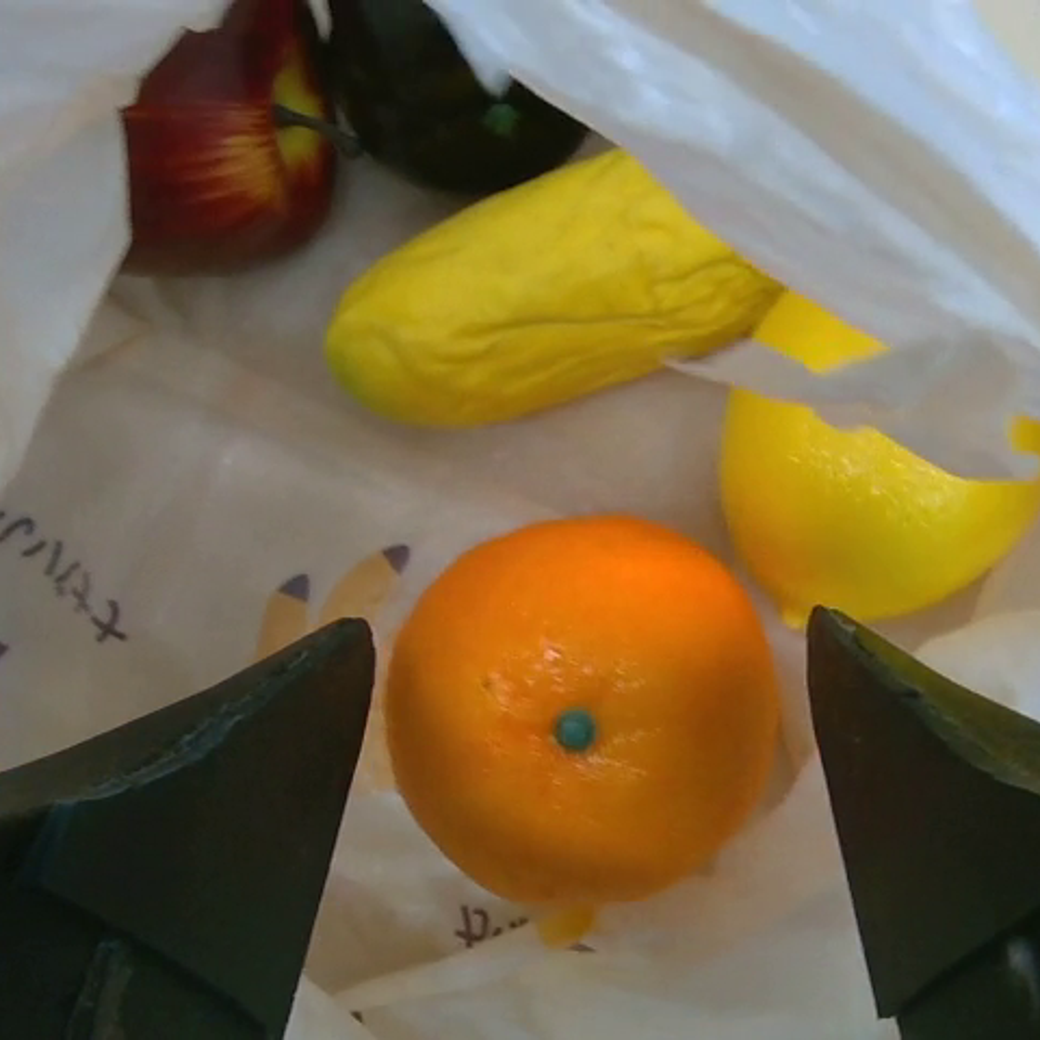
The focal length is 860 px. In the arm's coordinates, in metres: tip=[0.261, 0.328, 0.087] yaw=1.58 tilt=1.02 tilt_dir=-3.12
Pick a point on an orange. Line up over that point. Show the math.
Orange: at (581, 703)
Going straight down, the gripper lands at: (574, 636)
Error right in the picture ~ 0.003 m
Error up in the picture ~ -0.010 m
Picture right, in the arm's axes = (cos(yaw), sin(yaw)) = (cos(1.58), sin(1.58)) = (-0.009, 1.000)
Picture up, in the arm's axes = (-sin(yaw), cos(yaw)) = (-1.000, -0.009)
Move = error right * picture right + error up * picture up = 0.003 * (-0.009, 1.000) + (-0.010) * (-1.000, -0.009) = (0.010, 0.003) m
Target = tip + move = (0.261, 0.328) + (0.010, 0.003) = (0.271, 0.331) m
Length of the move = sqrt(0.010**2 + 0.003**2) = 0.010 m
Lined up to begin with (within 0.02 m)? 0.010 < 0.02, so yes
